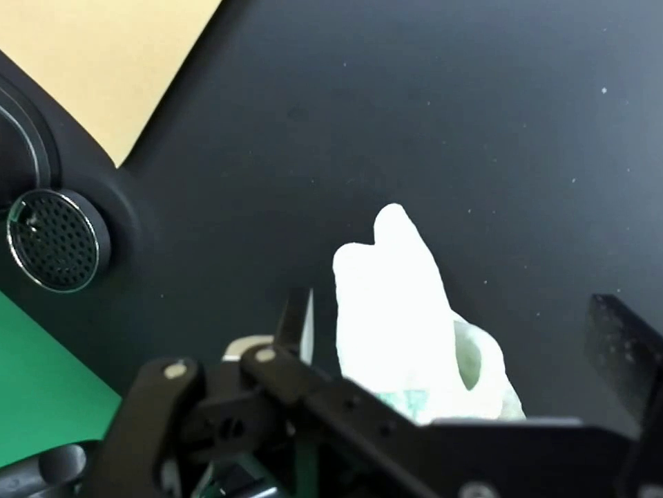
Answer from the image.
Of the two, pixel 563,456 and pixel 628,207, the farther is pixel 628,207.
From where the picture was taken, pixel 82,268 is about 44.3 cm away.
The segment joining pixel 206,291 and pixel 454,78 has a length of 27.1 cm.
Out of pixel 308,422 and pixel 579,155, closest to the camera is pixel 308,422.
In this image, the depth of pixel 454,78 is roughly 34.1 cm.
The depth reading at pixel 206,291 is 45.3 cm.
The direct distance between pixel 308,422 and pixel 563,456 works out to 4.5 cm.
